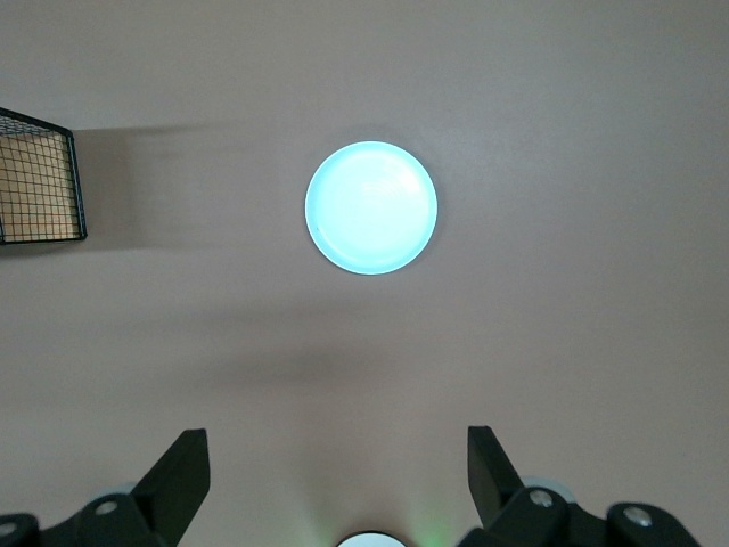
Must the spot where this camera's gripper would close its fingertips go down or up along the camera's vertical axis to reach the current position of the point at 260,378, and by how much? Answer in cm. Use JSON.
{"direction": "down", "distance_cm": 9.8}

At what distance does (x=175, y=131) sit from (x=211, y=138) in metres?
0.052

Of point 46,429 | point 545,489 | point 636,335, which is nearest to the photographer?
point 545,489

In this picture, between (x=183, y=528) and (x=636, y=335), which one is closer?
(x=183, y=528)

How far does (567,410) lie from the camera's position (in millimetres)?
663

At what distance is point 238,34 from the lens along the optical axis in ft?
1.992

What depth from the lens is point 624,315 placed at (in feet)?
2.107

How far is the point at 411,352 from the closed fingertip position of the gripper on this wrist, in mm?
504

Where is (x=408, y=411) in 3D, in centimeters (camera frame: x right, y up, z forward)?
(6.2, -20.8, 67.0)

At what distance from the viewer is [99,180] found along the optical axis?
636mm

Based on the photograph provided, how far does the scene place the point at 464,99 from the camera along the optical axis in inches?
24.05

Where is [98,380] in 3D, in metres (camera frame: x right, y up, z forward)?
(-0.415, -0.162, 0.675)

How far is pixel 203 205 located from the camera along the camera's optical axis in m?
0.638

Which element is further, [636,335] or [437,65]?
[636,335]

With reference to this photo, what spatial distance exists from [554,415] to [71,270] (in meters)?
0.759

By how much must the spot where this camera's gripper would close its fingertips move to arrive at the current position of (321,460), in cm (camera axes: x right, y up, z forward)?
(-6.0, -22.9, 52.0)

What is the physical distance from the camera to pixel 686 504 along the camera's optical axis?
2.222 ft

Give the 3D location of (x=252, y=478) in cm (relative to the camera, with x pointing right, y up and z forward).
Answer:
(-18.1, -31.9, 69.0)

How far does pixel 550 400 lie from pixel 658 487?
0.731 feet

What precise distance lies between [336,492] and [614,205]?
600 mm

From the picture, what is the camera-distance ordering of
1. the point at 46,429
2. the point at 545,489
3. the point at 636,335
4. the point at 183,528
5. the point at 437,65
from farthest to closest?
1. the point at 46,429
2. the point at 636,335
3. the point at 437,65
4. the point at 183,528
5. the point at 545,489

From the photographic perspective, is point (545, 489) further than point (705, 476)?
No

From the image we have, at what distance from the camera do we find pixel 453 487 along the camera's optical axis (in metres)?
0.684

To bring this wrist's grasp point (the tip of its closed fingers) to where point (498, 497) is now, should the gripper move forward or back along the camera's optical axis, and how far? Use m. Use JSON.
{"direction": "back", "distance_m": 0.050}

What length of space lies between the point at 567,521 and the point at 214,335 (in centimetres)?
62.8

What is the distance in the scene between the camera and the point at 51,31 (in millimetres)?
611

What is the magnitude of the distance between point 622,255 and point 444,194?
0.893 feet
